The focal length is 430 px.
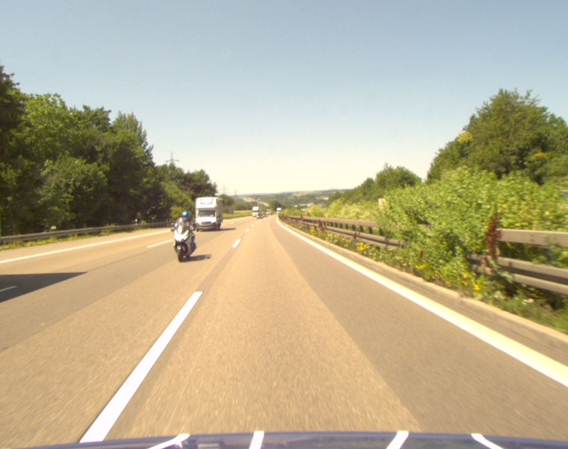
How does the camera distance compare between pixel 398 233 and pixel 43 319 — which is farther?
pixel 398 233

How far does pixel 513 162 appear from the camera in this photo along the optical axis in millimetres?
55938

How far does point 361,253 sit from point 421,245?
504cm

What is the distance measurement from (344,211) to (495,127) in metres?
45.4

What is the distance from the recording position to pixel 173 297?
338 inches

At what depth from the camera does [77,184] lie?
38415 mm

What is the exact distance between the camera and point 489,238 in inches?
237

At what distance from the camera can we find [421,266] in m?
8.55

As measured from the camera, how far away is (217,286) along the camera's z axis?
9925mm

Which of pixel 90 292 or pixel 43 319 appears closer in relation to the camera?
pixel 43 319

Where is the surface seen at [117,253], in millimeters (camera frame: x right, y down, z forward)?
(-7558, 1322, 18698)

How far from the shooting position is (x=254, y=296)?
8.55m

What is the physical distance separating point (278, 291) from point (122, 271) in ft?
19.8

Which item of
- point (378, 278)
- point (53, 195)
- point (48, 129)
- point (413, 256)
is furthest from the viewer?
point (48, 129)

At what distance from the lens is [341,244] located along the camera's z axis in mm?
17706

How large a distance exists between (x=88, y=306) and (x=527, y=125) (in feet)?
210

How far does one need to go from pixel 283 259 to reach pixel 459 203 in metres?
7.97

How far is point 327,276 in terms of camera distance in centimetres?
1097

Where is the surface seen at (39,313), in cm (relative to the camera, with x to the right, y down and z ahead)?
(-434, 157, 728)

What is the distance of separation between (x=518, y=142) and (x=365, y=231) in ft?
142

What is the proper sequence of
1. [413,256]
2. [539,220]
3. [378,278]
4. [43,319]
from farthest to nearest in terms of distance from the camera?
[378,278], [413,256], [539,220], [43,319]

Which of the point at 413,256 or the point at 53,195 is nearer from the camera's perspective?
the point at 413,256

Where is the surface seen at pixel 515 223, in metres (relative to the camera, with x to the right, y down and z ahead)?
(3.62, -0.02, 6.93)
